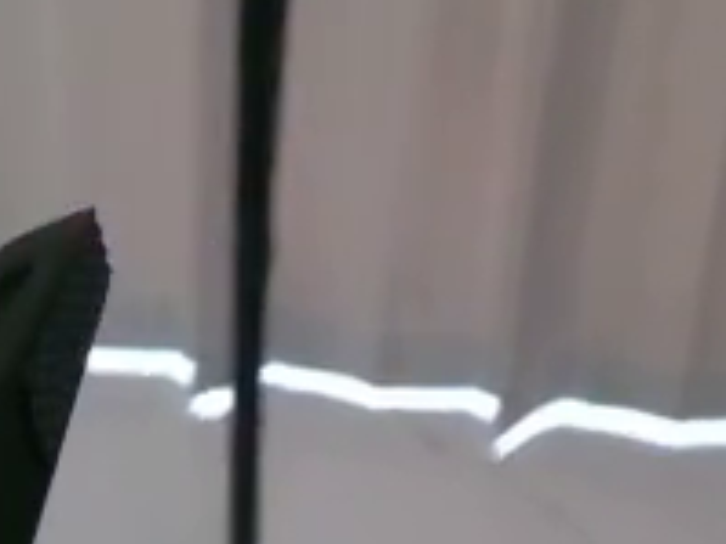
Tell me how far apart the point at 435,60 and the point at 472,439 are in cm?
48.5

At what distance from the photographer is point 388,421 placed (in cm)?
155.1

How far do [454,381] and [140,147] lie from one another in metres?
0.523

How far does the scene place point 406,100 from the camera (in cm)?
149.6

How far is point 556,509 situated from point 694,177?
456mm

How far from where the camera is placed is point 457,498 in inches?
56.07

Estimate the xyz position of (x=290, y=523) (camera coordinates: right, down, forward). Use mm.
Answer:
(-78, 287, 1360)

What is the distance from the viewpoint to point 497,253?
1550 millimetres

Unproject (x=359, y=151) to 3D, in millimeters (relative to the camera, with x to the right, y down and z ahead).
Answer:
(0, -154, 1535)

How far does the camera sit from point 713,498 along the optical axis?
1459 mm

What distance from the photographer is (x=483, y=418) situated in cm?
157.3

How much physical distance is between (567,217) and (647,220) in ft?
0.344

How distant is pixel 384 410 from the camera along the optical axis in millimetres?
1574

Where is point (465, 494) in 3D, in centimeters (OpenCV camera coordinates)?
(12.8, 27.0, 143.4)

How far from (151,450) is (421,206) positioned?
1.501 ft

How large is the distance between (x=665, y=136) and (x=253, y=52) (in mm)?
863

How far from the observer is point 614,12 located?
1.419 metres

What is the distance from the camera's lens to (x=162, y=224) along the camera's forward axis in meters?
1.582
